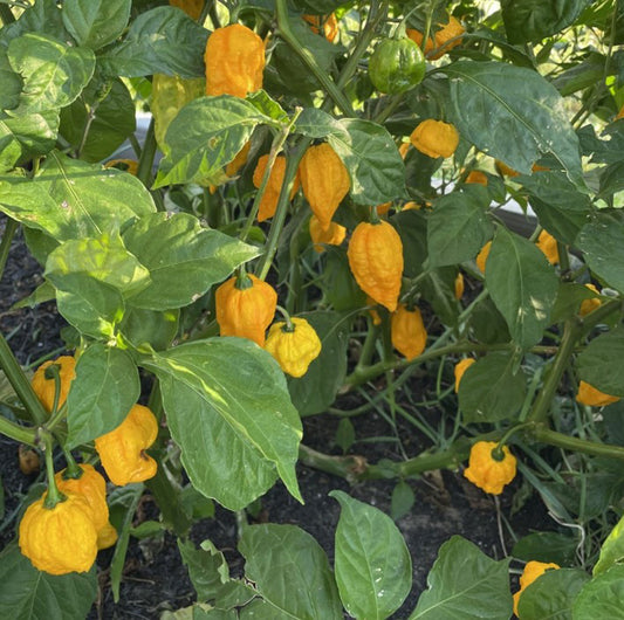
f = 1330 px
* **the yellow pepper @ x=377, y=261 length estimate:** 2 in
* **the green leaf @ x=230, y=418 or the green unripe pepper @ x=396, y=66 farther away:** The green unripe pepper
* **the yellow pepper @ x=377, y=261 z-depth:** 34 in
